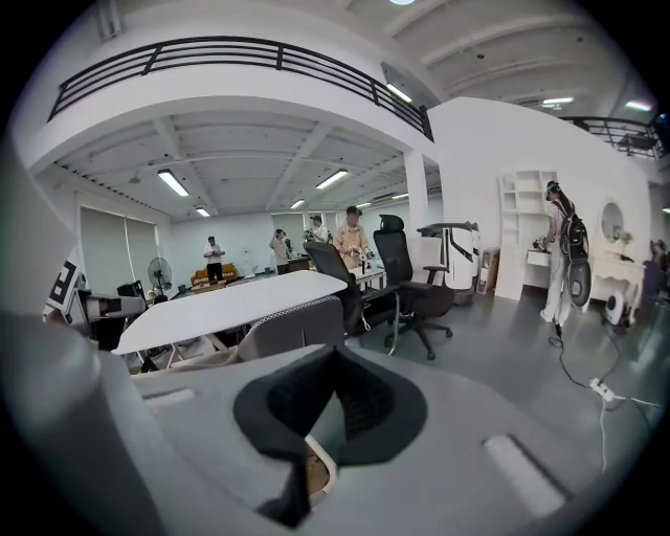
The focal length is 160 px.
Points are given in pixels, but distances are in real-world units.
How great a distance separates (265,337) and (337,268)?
0.529m

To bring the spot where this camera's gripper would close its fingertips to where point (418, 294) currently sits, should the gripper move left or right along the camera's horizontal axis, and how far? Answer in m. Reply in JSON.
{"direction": "right", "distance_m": 0.709}

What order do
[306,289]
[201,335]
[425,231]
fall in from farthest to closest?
[425,231]
[306,289]
[201,335]

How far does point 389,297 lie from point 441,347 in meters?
0.654

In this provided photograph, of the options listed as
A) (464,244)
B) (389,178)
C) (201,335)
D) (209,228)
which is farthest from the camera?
(209,228)

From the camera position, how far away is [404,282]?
109.6 cm

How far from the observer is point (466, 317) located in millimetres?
1448

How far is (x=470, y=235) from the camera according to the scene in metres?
1.574

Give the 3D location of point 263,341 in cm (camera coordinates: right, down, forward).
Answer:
(-21.1, 21.9, 41.9)

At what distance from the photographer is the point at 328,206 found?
557.5 cm

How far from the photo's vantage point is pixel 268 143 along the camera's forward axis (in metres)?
2.022

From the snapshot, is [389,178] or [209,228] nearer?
[389,178]

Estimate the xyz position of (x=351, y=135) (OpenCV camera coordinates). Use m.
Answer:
(0.268, -2.136, 2.110)

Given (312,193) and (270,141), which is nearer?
(270,141)

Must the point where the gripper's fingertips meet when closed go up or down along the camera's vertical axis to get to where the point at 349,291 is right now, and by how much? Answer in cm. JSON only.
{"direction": "down", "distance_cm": 8.8}

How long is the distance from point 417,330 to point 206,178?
445.2 centimetres

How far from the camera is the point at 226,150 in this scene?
1.872 m

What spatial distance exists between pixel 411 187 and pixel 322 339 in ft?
9.075

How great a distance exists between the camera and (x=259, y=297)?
0.772 metres

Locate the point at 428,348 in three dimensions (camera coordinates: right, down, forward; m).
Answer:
(0.756, 0.648, 1.081)

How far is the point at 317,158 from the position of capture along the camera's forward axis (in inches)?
109.02

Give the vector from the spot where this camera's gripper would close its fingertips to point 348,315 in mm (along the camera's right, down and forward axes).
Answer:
(91, 248, 856)

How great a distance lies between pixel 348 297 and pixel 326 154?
115.22 inches

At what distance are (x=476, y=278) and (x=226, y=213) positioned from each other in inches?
275.89

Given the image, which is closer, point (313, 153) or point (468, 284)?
point (468, 284)

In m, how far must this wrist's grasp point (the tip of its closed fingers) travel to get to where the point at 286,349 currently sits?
0.449

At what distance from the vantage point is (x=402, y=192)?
4633mm
